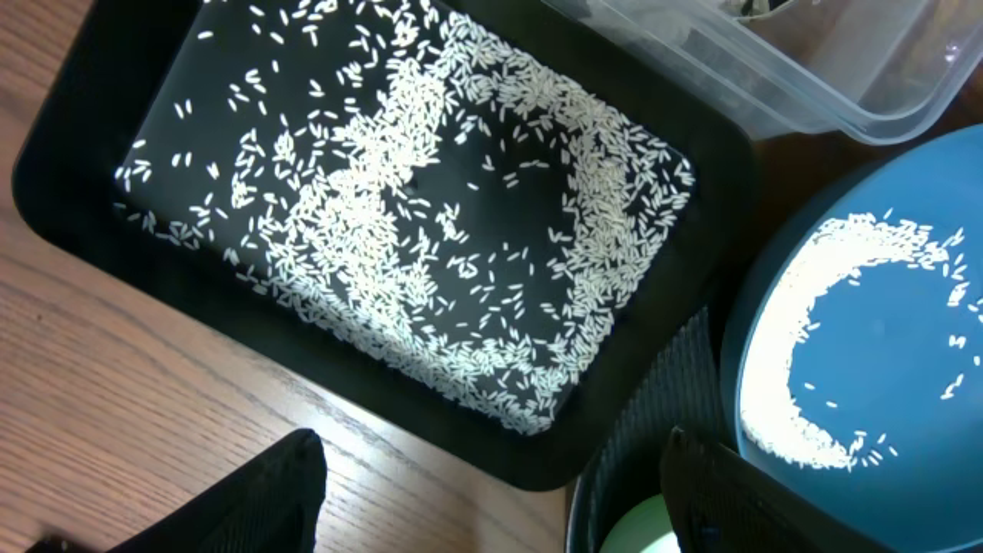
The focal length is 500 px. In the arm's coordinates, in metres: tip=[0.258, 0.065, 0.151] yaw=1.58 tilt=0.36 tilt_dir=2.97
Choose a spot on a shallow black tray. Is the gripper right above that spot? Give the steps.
Shallow black tray: at (131, 36)
Spot straight below the gripper: (472, 311)
Offset right in the picture: about -0.149 m
Offset up in the picture: about 0.123 m
Picture right, in the arm's axes = (cos(yaw), sin(yaw)) = (cos(1.58), sin(1.58)) = (-0.009, 1.000)
Picture up, in the arm's axes = (-sin(yaw), cos(yaw)) = (-1.000, -0.009)
Move = offset right * picture right + offset up * picture up = -0.149 * (-0.009, 1.000) + 0.123 * (-1.000, -0.009) = (-0.122, -0.150) m
Goal = tip + move = (0.258, 0.065) + (-0.122, -0.150) = (0.136, -0.085) m
Length of the move = sqrt((-0.122)^2 + (-0.150)^2) = 0.193 m
Lined up (within 0.02 m)? 0.193 >= 0.02, so no
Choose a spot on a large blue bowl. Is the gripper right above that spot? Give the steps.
Large blue bowl: at (879, 361)
Spot straight below the gripper: (472, 311)
Offset right in the picture: about 0.216 m
Offset up in the picture: about -0.025 m
Picture right, in the arm's axes = (cos(yaw), sin(yaw)) = (cos(1.58), sin(1.58)) = (-0.009, 1.000)
Picture up, in the arm's axes = (-sin(yaw), cos(yaw)) = (-1.000, -0.009)
Move = offset right * picture right + offset up * picture up = 0.216 * (-0.009, 1.000) + (-0.025) * (-1.000, -0.009) = (0.023, 0.216) m
Goal = tip + move = (0.258, 0.065) + (0.023, 0.216) = (0.281, 0.281) m
Length of the move = sqrt(0.023^2 + 0.216^2) = 0.217 m
Lined up (within 0.02 m)? 0.217 >= 0.02, so no
